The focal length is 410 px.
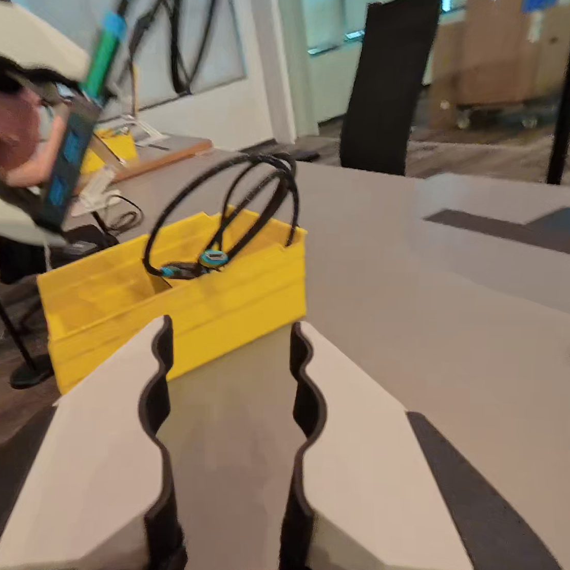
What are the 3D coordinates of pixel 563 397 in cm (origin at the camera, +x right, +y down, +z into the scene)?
(20.7, 9.1, 33.2)

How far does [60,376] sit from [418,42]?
1.171 m

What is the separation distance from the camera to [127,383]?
9.3 centimetres

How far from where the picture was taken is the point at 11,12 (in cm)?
20.2

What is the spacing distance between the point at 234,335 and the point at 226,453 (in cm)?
15.7

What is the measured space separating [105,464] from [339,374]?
0.197 ft

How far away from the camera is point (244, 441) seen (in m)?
0.335

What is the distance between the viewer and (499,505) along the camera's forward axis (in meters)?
0.071

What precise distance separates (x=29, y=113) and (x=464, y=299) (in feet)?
1.407

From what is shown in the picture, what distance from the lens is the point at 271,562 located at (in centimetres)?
23.6

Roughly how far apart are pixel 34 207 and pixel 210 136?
545.1 cm

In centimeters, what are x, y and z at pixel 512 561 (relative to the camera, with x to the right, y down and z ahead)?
(3.5, 4.3, 6.1)

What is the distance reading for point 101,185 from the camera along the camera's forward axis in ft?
4.697

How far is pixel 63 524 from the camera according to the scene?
0.187 ft

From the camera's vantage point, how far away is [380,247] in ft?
2.121

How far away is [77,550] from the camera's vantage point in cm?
5.3

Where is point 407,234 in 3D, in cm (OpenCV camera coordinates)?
(17.3, -6.2, 66.7)

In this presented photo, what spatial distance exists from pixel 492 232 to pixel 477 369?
0.295 metres
